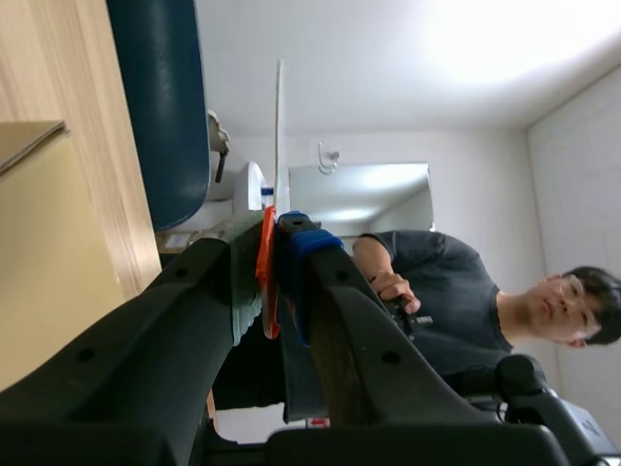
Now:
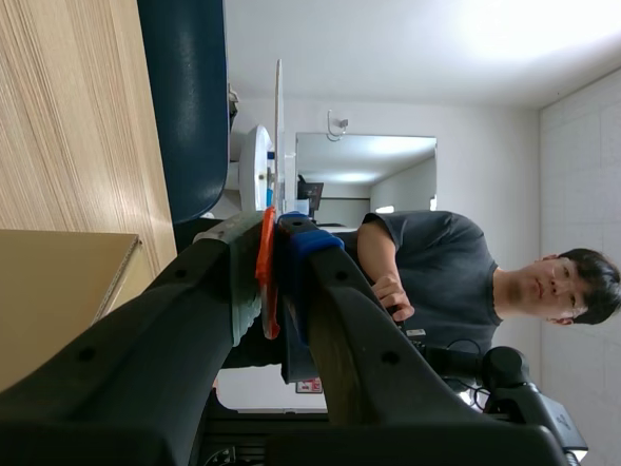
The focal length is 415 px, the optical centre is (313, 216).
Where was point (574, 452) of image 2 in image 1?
[606, 460]
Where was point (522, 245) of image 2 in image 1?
[525, 263]
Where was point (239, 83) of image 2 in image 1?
[229, 123]
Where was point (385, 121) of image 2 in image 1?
[375, 151]
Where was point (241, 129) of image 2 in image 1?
[233, 167]
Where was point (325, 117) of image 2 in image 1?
[315, 150]
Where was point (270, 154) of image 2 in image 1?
[264, 190]
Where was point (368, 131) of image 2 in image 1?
[360, 161]
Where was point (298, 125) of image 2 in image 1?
[290, 161]
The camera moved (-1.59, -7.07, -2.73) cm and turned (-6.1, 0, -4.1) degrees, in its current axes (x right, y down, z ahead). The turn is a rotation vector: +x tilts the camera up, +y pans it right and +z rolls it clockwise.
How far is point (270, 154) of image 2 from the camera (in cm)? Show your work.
Match in image 1: (264, 190)
Lens distortion: small
With the camera's turn undone = (264, 190) rotated by (6.1, 0, 4.1) degrees = (267, 142)
Disparity in y = 142 - 154 = -12 px
Pixels from centre = 142 - 216 = -74 px
Depth = (focal length * move down - pixels from centre * move ahead) / disparity = (415 * (-7.07) - (-74) * (-2.73)) / (-12) = (-2934.05 - 202.02) / (-12) = -3136.07 / (-12) = 261.3 cm
